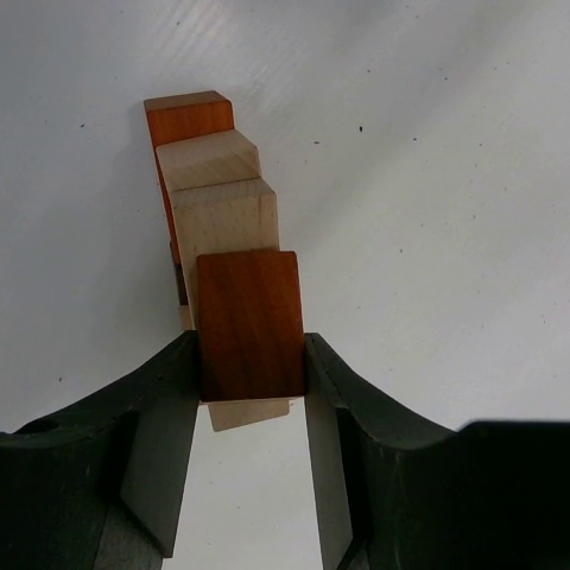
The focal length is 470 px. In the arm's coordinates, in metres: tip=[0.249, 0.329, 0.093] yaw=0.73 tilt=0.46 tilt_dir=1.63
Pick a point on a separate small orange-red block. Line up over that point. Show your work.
Separate small orange-red block: pixel (249, 291)
Going straight down, the gripper lands at: (251, 341)
Offset right in the picture ≈ -0.001 m
Offset up in the picture ≈ 0.022 m
Picture right, in the arm's axes = (cos(yaw), sin(yaw)) = (cos(0.73), sin(0.73)) = (0.745, 0.667)
Picture up, in the arm's axes = (-sin(yaw), cos(yaw)) = (-0.667, 0.745)
Move = offset right × picture right + offset up × picture up = -0.001 × (0.745, 0.667) + 0.022 × (-0.667, 0.745) = (-0.015, 0.016) m
Target = tip + move = (0.249, 0.329) + (-0.015, 0.016) = (0.234, 0.345) m
Length of the move = √((-0.015)² + 0.016²) = 0.022 m
Already lined up (within 0.02 m)? 0.022 ≥ 0.02, so no
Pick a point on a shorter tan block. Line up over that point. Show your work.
Shorter tan block: pixel (228, 415)
Going straight down, the gripper lands at: (251, 341)
Offset right in the picture ≈ -0.007 m
Offset up in the picture ≈ -0.034 m
Picture right, in the arm's axes = (cos(yaw), sin(yaw)) = (cos(0.73), sin(0.73)) = (0.745, 0.667)
Picture up, in the arm's axes = (-sin(yaw), cos(yaw)) = (-0.667, 0.745)
Move = offset right × picture right + offset up × picture up = -0.007 × (0.745, 0.667) + (-0.034) × (-0.667, 0.745) = (0.017, -0.030) m
Target = tip + move = (0.249, 0.329) + (0.017, -0.030) = (0.266, 0.299) m
Length of the move = √(0.017² + (-0.030)²) = 0.034 m
Already lined up (within 0.02 m)? 0.034 ≥ 0.02, so no
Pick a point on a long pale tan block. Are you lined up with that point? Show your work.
Long pale tan block: pixel (220, 157)
Going straight down, the gripper lands at: (251, 341)
Offset right in the picture ≈ -0.002 m
Offset up in the picture ≈ 0.054 m
Picture right, in the arm's axes = (cos(yaw), sin(yaw)) = (cos(0.73), sin(0.73)) = (0.745, 0.667)
Picture up, in the arm's axes = (-sin(yaw), cos(yaw)) = (-0.667, 0.745)
Move = offset right × picture right + offset up × picture up = -0.002 × (0.745, 0.667) + 0.054 × (-0.667, 0.745) = (-0.038, 0.039) m
Target = tip + move = (0.249, 0.329) + (-0.038, 0.039) = (0.211, 0.368) m
Length of the move = √((-0.038)² + 0.039²) = 0.054 m
Lined up (within 0.02 m)? 0.054 ≥ 0.02, so no
